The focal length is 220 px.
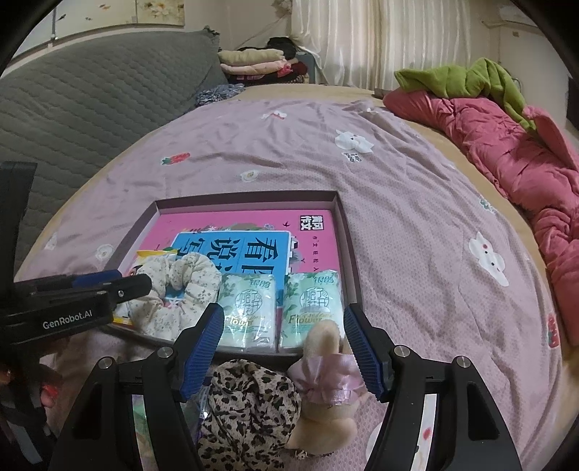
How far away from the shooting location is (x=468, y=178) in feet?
1.31

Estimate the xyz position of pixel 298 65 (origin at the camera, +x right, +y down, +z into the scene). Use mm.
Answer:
(125, -1793, 1644)

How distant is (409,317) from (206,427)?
8.06 inches

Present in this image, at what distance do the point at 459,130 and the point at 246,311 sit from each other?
0.86 metres

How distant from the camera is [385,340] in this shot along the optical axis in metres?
0.08

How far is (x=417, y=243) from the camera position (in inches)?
10.16

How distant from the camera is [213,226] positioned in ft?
1.01

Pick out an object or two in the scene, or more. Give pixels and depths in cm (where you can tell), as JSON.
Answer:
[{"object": "shallow box tray", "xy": [343, 232], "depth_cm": 25.8}, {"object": "red quilt", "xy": [507, 152]}, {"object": "cream floral scrunchie", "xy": [181, 297]}, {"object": "leopard scrunchie", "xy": [250, 409], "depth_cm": 10.9}, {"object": "pink ruffle", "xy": [325, 376], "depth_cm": 11.9}]

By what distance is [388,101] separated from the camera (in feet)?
2.46

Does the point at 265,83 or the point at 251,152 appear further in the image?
the point at 265,83

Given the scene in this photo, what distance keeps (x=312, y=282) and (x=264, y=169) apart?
0.28 m

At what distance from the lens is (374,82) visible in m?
1.85

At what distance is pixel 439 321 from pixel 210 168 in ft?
1.52

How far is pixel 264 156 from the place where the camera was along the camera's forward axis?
42.9 centimetres

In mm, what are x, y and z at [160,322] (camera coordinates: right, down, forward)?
(-118, 70, 180)

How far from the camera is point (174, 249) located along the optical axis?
0.26 meters

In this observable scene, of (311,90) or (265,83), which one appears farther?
(265,83)

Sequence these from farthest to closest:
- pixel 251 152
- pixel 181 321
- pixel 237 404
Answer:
pixel 251 152
pixel 181 321
pixel 237 404
